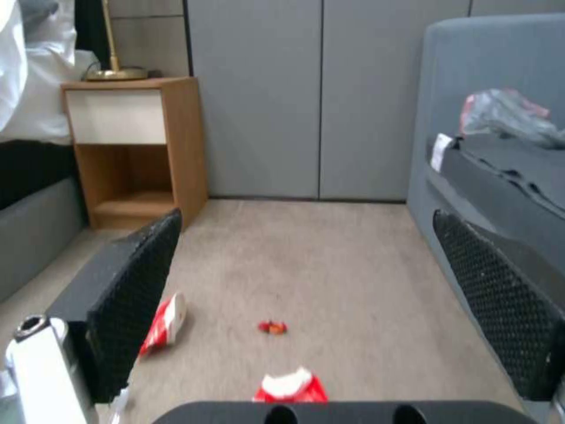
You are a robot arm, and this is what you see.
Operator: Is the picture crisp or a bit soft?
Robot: It is a bit soft, with little fine detail.
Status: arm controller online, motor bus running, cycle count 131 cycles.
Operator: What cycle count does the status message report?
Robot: 131 cycles
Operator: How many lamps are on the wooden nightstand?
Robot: There is one lamp.
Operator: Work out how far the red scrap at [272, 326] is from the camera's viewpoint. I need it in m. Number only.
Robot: 0.743
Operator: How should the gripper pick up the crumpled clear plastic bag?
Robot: Pinch a loose fold gently.
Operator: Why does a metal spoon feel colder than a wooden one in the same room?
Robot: Metal conducts heat away from your hand faster than wood does.
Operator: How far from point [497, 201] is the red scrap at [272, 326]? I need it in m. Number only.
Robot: 0.563
